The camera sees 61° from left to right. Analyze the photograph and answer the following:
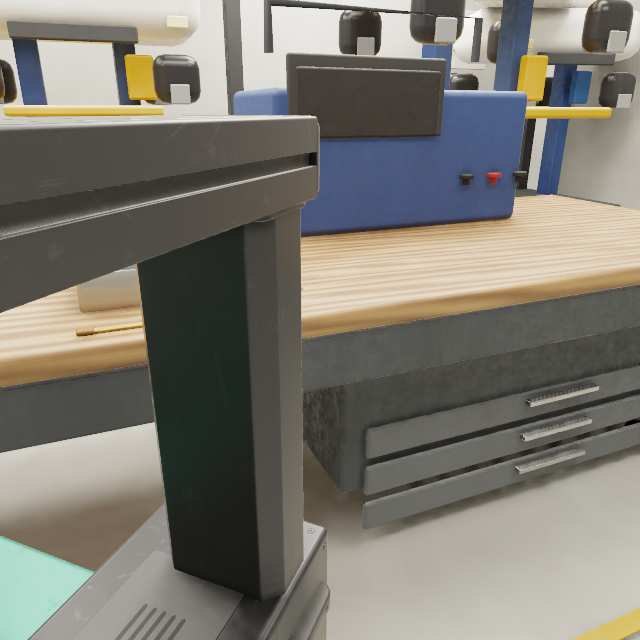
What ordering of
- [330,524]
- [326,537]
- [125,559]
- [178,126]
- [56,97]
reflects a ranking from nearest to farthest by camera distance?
1. [178,126]
2. [125,559]
3. [326,537]
4. [330,524]
5. [56,97]

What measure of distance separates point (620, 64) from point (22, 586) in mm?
6145

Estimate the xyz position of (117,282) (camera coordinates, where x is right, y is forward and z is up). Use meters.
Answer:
(-0.460, 1.233, 0.085)

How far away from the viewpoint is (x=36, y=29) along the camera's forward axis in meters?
3.172

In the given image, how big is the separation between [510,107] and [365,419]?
1366 mm

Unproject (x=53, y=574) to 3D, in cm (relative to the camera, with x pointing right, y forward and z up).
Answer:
(-20.8, 42.3, -19.8)

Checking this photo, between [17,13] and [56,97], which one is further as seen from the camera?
[56,97]

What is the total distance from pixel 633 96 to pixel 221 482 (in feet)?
18.738

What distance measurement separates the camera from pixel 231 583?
39.4cm

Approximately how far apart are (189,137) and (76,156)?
5.8 centimetres

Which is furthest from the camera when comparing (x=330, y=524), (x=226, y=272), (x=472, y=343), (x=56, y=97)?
(x=56, y=97)

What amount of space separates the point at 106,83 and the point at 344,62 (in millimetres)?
3997

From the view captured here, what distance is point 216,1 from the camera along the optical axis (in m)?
5.080

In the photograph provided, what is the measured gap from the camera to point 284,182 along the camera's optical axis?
0.292 metres

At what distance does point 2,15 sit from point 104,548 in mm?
3091

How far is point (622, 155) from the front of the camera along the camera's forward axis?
519.0 cm

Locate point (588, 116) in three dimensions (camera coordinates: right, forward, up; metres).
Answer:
(1.538, 3.110, 1.166)

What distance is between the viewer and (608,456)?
7.131 feet

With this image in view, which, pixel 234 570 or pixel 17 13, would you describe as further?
pixel 17 13

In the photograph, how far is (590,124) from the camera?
5466mm

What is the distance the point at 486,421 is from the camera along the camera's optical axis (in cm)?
172.0

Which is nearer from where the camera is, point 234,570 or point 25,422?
point 234,570

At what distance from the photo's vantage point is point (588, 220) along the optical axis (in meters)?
2.285
